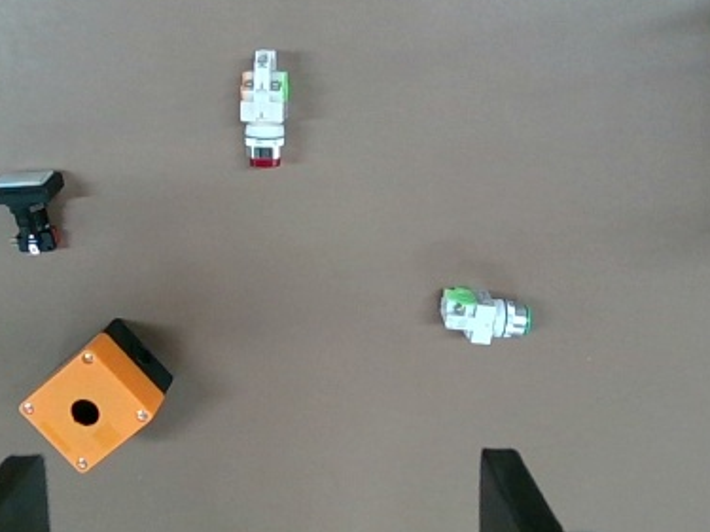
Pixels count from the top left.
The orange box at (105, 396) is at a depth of 21.2 inches.
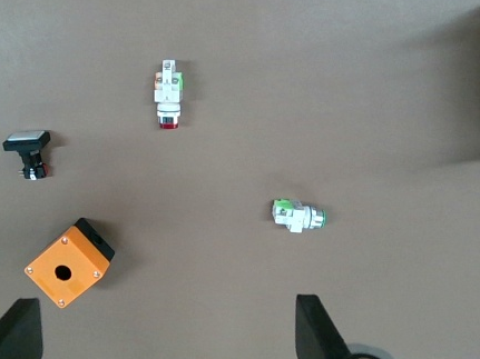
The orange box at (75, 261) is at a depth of 21.2 inches.
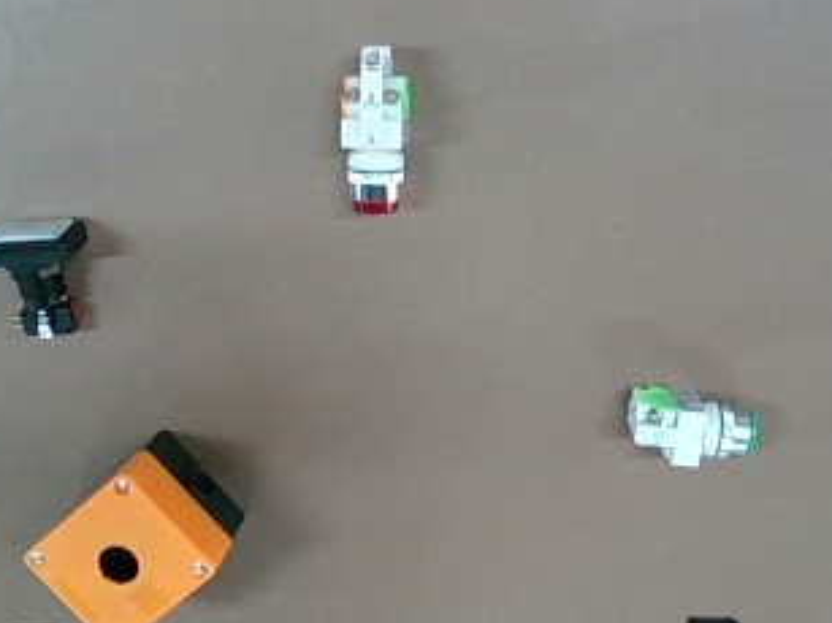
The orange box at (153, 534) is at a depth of 21.2 inches.
